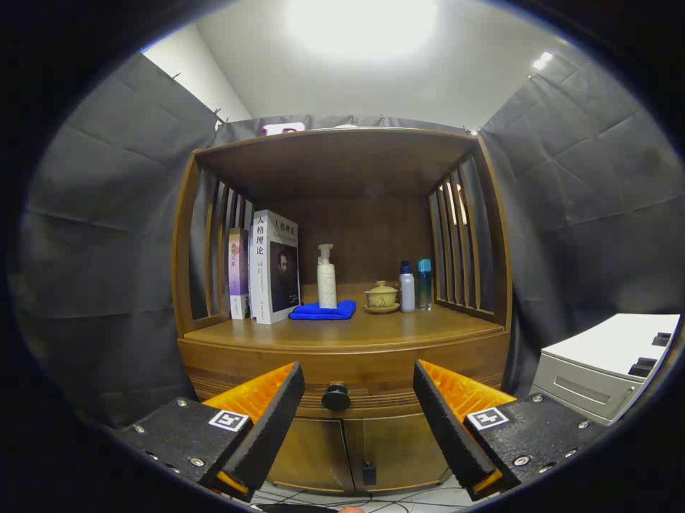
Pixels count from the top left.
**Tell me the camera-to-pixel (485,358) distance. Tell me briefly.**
Depth: 27.1 cm.

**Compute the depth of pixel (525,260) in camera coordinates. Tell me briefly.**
Somewhere near 93.2 cm.

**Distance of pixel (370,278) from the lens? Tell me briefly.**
67.1 cm from the camera.

